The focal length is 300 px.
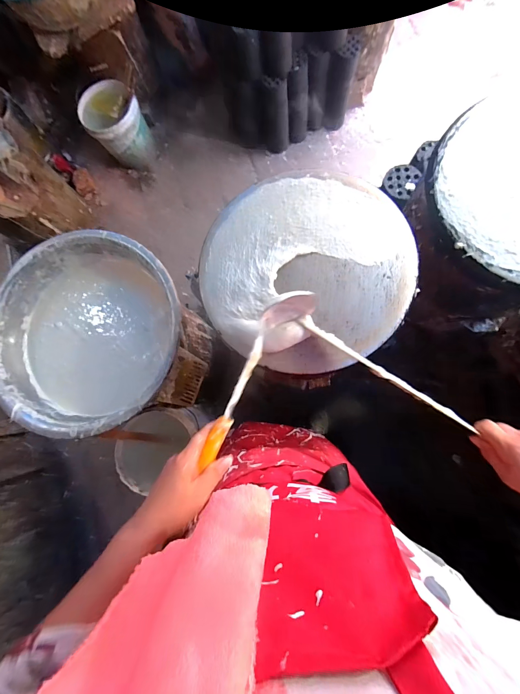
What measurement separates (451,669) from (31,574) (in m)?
1.47

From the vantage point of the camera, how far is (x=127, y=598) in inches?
8.57

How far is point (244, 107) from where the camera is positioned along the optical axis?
1286mm

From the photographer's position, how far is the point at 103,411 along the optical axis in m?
0.82

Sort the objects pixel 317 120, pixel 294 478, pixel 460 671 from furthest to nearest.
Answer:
pixel 317 120 → pixel 294 478 → pixel 460 671

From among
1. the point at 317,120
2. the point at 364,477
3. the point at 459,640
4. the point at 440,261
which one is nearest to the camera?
the point at 459,640

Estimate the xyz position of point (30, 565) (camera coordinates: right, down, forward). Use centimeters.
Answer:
(-84.5, 80.4, 111.0)

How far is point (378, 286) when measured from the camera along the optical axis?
50.6cm

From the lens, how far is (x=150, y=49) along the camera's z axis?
1451mm

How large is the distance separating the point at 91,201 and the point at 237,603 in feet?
6.32

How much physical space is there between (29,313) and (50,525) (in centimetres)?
90.8

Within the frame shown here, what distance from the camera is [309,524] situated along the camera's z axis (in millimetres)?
264

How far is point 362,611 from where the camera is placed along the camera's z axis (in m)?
0.19

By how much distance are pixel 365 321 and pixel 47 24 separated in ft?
5.42

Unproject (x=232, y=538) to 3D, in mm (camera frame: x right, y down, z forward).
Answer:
(-20, 134, 211)

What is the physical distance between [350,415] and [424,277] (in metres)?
0.79

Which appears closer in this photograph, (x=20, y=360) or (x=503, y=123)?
(x=503, y=123)

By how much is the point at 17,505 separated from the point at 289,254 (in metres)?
1.49

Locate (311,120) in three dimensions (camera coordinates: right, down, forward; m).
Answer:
(0.236, -1.036, 1.382)

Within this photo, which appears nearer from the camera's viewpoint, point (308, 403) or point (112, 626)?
point (112, 626)

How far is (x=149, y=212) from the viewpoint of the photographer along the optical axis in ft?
5.09

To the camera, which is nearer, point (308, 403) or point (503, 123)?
point (503, 123)

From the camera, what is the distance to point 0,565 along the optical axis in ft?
3.44
